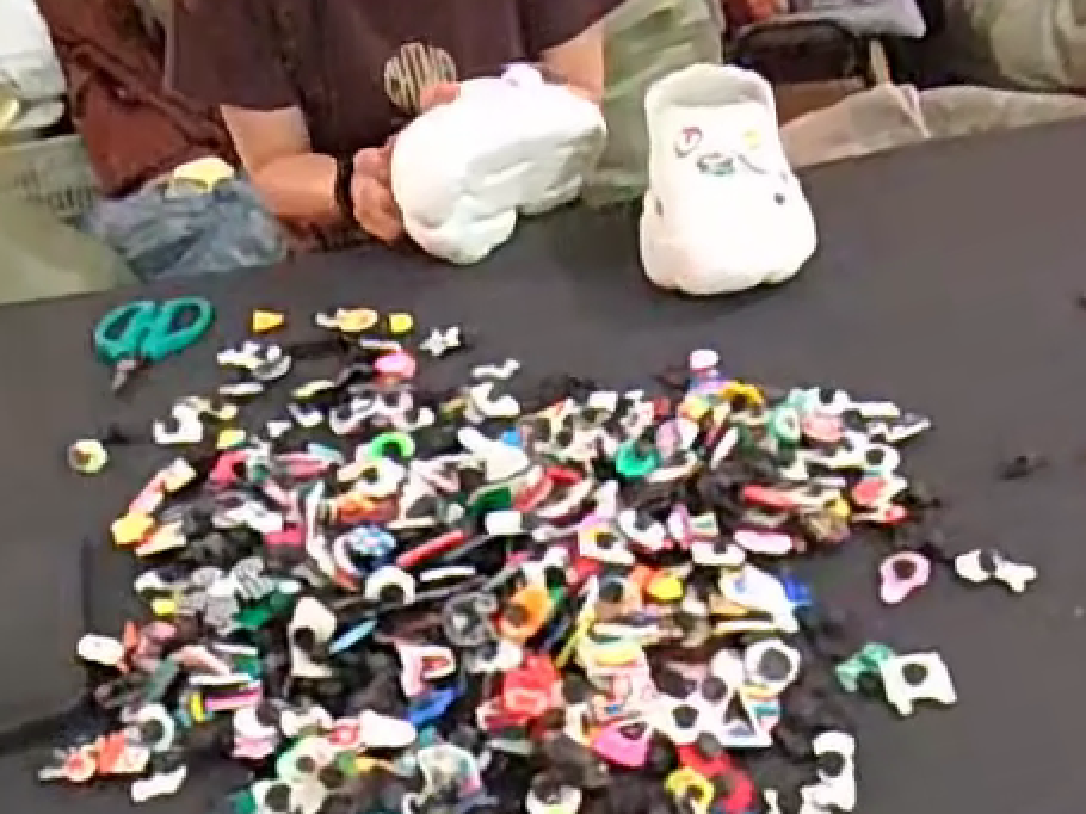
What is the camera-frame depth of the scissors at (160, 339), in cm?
100.6
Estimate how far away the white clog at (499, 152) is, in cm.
109.3
